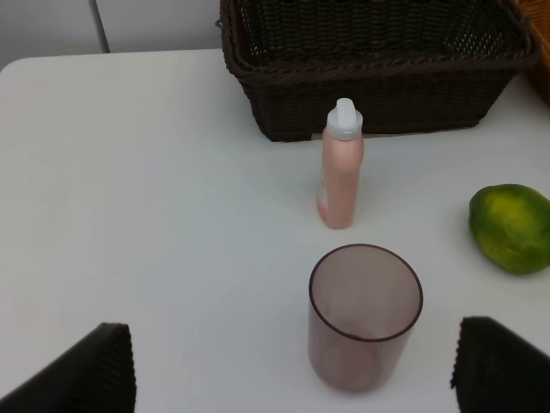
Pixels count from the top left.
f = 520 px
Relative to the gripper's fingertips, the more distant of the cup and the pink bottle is the pink bottle.
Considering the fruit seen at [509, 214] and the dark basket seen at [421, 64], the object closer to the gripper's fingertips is the fruit.
